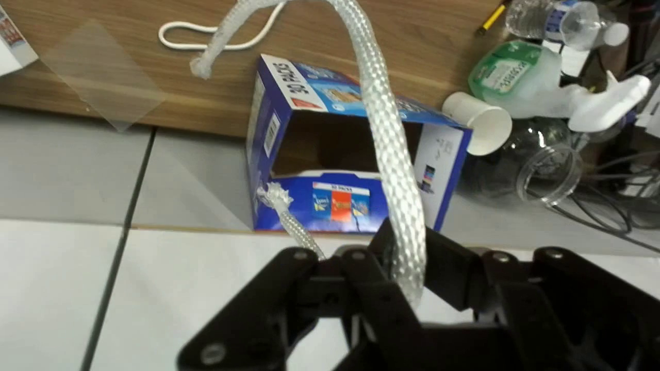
The estimated distance from the surface at (524, 107) to the surface at (635, 36) is 12 inches.
Looking at the surface at (524, 107) and the surface at (116, 292), what sits nearer the lens is the surface at (116, 292).
Looking at the surface at (620, 47) and the surface at (621, 95), what sits nearer the lens is the surface at (621, 95).
The z-distance from the camera to the surface at (635, 36) is 27 inches.
From the viewpoint of this photo, the surface at (232, 348) is 3 inches away.
Judging by eye, the surface at (251, 251) is 17 inches from the camera.
